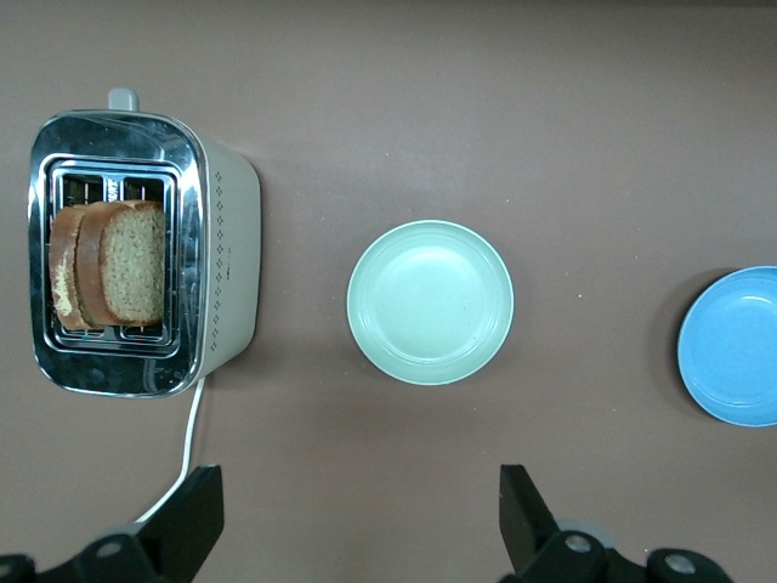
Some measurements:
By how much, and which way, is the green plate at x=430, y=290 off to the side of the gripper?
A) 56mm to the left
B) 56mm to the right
B)
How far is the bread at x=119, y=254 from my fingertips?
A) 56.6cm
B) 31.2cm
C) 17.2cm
B)
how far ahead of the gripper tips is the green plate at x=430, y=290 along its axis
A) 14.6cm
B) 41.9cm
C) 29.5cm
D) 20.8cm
B)
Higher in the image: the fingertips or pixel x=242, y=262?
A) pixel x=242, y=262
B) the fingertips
A)
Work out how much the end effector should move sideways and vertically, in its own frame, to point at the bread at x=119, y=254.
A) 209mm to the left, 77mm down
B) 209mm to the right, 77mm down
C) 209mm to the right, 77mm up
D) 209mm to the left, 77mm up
D)
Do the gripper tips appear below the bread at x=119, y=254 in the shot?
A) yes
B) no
A)
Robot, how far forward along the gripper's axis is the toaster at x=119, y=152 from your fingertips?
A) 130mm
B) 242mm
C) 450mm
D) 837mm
B)
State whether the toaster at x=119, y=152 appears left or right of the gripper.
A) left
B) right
A)
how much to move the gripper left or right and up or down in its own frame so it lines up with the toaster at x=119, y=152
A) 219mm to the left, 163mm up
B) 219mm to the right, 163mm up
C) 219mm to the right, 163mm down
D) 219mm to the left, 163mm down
A)
